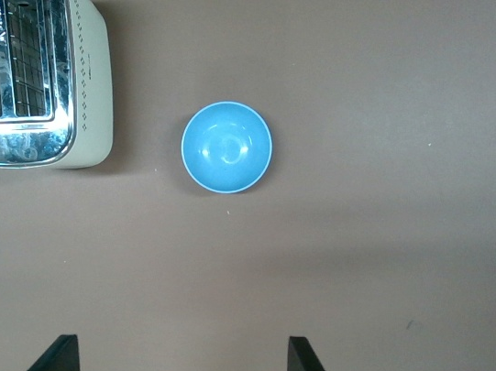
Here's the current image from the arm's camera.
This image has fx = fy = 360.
- In this photo, which way must the blue bowl located at (225, 139) travel vertically to reach the toaster: up or down?
= up
- Can you tell if your hand is to the left of the toaster? True or false?
= false
- When the blue bowl located at (225, 139) is moved to the toaster, does it go right or left in the photo?
= left
- Quick check: if the gripper pushes 60 centimetres straight ahead, do the fingertips stop short of the toaster? True or false?
= false
